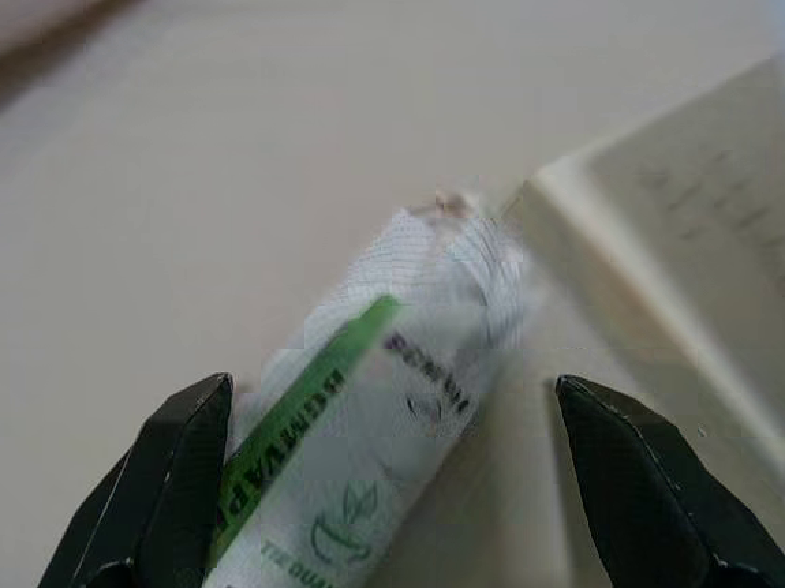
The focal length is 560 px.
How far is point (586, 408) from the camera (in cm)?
9.7
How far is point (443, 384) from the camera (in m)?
0.10
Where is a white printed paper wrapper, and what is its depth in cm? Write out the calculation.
Pixel: (352, 422)
Edge pixels: (262, 379), (424, 486)
Span in pixels = √((424 - 262)² + (486 - 379)²) = 194 px
Real span ≈ 3.6 cm
Depth = focal length × real span / span in pixels = 560 × 3.6 / 194 = 10.4 cm
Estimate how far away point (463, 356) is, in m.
0.10
